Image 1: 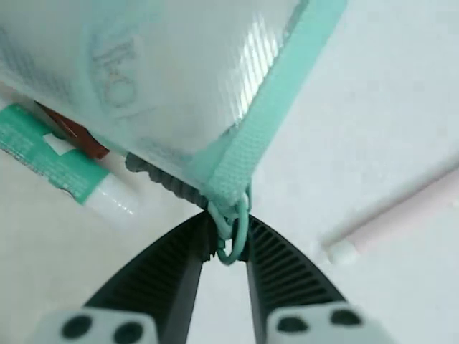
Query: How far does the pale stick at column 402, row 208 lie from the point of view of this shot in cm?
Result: 15.9 cm
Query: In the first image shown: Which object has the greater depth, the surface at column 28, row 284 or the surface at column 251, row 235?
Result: the surface at column 28, row 284
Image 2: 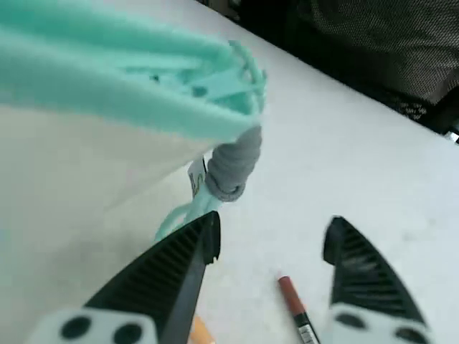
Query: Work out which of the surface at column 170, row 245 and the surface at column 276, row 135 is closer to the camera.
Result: the surface at column 170, row 245
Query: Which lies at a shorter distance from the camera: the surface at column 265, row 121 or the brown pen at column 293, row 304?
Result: the brown pen at column 293, row 304
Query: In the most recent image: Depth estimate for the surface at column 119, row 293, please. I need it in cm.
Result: 8.8 cm
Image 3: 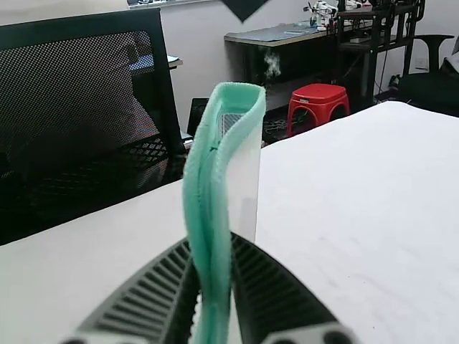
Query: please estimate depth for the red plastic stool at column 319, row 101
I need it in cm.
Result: 188.0 cm
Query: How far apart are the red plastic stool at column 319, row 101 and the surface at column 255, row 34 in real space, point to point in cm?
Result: 66.6 cm
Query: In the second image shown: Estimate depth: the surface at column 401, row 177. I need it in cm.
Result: 31.3 cm
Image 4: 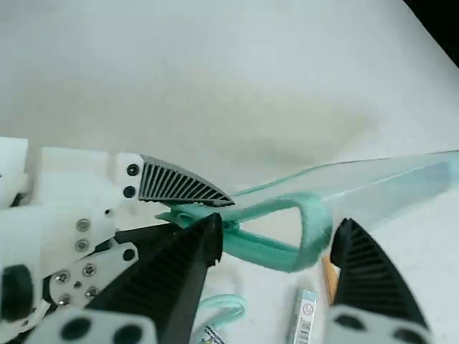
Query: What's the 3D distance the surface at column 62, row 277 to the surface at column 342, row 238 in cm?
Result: 11.2 cm
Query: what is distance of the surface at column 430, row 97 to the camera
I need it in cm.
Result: 36.1 cm
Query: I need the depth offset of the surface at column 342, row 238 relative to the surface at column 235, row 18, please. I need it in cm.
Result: -24.3 cm
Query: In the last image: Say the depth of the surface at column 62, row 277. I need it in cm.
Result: 13.3 cm
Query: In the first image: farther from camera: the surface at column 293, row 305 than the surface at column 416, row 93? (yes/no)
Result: no
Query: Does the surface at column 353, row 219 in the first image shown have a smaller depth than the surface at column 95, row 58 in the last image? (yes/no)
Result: yes
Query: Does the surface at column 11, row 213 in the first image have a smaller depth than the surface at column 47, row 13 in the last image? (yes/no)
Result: yes
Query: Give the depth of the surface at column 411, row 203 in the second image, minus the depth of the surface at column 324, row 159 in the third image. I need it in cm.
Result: -21.6 cm
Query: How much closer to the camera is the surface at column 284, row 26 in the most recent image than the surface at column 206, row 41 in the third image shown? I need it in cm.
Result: 182.1 cm
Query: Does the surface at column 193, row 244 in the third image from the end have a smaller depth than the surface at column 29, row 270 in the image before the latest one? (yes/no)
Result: yes
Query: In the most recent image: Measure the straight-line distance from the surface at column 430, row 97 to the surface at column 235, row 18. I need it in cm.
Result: 23.3 cm
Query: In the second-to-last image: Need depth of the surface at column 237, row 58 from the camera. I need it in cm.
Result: 231.4 cm
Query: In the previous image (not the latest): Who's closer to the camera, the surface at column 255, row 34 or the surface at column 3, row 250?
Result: the surface at column 3, row 250
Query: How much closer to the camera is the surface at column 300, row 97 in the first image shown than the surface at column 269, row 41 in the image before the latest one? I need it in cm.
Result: 173.4 cm
